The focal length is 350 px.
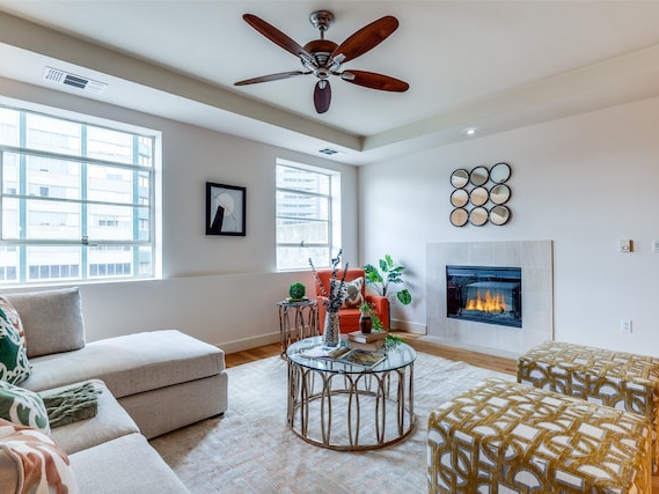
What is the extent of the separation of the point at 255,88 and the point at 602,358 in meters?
3.56

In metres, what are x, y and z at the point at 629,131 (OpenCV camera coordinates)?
(2.85, -1.10, 3.26)

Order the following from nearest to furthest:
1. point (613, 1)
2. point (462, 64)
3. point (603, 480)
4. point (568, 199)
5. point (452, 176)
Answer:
point (603, 480) < point (613, 1) < point (462, 64) < point (568, 199) < point (452, 176)

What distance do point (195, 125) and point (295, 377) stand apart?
296 centimetres

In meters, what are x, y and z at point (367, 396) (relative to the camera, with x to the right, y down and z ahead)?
(0.31, 1.18, 2.76)

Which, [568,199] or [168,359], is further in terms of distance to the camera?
[568,199]

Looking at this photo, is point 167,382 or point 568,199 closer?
point 167,382

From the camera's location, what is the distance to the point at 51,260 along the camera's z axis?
10.3 ft

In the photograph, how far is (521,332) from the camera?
3896 mm

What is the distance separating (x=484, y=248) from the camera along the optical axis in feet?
13.8

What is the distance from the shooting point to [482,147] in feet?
13.9

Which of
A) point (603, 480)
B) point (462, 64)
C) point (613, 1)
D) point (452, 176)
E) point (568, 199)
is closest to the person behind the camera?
point (603, 480)

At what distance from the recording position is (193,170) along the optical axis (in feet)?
12.8

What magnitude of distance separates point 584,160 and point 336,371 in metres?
3.39

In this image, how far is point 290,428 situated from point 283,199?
3.21m

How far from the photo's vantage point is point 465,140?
4352 millimetres

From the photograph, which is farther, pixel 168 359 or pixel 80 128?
pixel 80 128

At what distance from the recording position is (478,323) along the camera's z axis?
4.25m

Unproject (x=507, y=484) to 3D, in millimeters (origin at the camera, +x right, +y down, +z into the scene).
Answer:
(679, 902, 1313)

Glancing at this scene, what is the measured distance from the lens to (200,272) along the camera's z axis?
3931 mm

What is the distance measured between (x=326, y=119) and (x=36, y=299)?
10.8 feet

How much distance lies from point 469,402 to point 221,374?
1.66m

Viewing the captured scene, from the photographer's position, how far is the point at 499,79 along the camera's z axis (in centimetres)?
321
